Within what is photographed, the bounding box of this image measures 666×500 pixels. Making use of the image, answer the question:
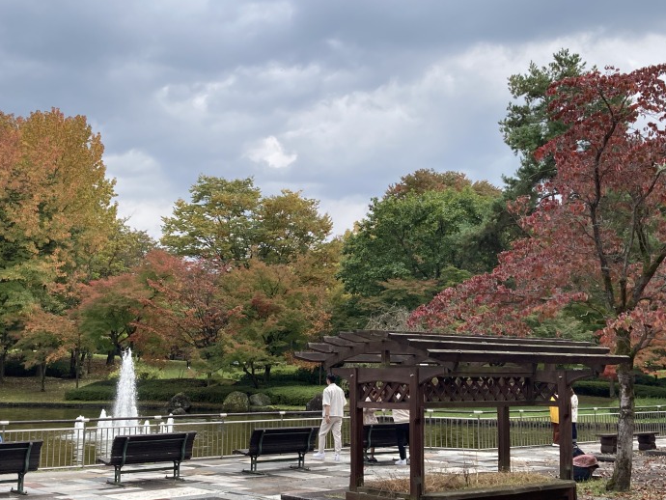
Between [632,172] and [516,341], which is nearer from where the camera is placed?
[516,341]

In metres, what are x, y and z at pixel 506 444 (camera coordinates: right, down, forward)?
(2.28, 2.56, 10.76)

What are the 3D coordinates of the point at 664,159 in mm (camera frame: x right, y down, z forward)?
(5474, -1490, 13439)

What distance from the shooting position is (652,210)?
14341 mm

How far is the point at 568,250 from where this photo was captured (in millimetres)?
14147

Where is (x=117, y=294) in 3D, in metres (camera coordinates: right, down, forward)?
(-11.84, 2.46, 44.96)

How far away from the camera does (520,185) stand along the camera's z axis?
125ft

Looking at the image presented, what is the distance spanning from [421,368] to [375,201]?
127 ft

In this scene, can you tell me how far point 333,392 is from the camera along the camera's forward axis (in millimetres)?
16236

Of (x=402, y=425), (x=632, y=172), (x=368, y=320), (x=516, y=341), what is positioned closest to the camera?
(x=516, y=341)

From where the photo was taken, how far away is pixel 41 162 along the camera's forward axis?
1935 inches

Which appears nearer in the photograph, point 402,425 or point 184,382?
point 402,425

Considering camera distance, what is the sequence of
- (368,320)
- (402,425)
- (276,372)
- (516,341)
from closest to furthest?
(516,341) → (402,425) → (368,320) → (276,372)

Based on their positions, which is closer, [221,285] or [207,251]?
[221,285]

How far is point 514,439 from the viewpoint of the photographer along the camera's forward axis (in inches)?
868

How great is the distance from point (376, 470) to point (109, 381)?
1408 inches

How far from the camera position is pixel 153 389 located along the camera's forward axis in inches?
1793

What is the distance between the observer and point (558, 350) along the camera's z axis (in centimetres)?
1011

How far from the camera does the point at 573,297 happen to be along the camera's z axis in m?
13.2

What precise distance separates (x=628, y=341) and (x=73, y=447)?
12410mm

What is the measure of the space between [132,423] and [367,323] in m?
13.2

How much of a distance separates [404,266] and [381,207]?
3.82 m

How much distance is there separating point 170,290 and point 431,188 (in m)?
22.6
